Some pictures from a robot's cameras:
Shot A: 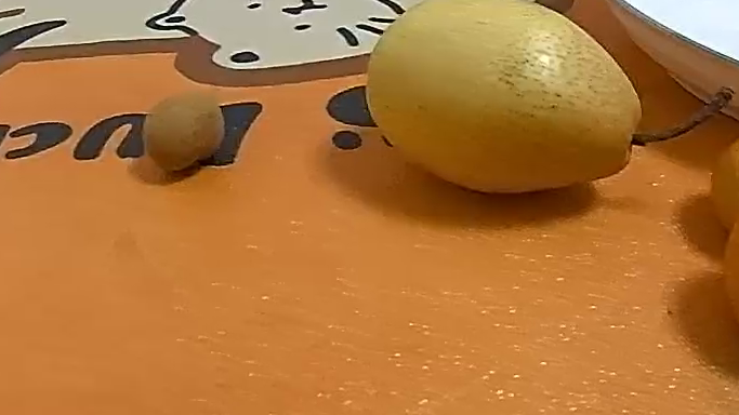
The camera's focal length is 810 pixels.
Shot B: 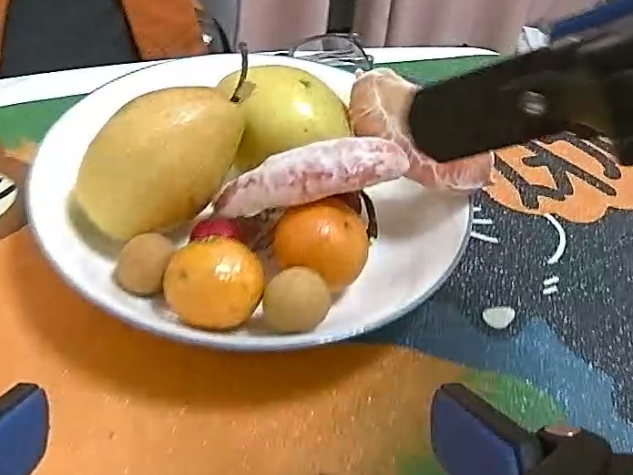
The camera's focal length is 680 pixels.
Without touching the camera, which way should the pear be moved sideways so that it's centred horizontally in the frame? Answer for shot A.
left
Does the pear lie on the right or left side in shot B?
left
